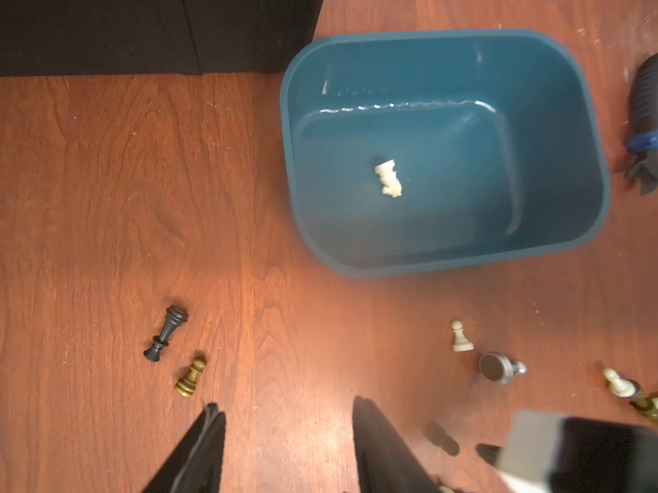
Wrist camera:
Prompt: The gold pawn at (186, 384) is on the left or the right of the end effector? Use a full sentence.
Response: Relative to the gripper, the gold pawn at (186, 384) is on the left.

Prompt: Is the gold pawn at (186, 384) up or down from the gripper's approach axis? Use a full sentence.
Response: In the gripper's frame, pointing straight at the gold pawn at (186, 384) requires the gripper to move down.

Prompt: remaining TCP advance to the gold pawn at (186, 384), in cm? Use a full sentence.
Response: For the fingertips to be even with the gold pawn at (186, 384), the arm must advance 8.7 cm.

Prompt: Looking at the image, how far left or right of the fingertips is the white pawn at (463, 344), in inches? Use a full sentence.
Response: To line the gripper up with the white pawn at (463, 344), it needs to move 6.2 in to the right.

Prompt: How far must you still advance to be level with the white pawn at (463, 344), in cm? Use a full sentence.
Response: Ignoring sideways offset, the white pawn at (463, 344) is ahead of the fingertips along the approach axis by 12.7 cm.

